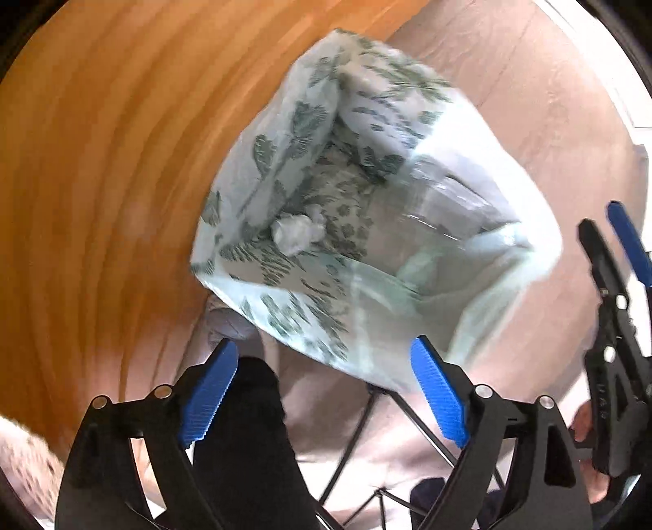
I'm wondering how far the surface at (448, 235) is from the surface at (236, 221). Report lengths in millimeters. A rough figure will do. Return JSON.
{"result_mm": 248}
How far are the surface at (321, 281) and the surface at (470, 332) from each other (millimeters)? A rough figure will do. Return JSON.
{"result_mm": 169}
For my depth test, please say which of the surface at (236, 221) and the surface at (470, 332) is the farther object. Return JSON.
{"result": "surface at (470, 332)"}
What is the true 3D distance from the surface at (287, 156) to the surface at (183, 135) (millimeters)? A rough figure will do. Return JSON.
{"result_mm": 114}
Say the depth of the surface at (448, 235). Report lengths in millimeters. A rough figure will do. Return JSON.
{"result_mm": 286}
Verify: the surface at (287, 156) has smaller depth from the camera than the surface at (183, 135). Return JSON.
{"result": false}
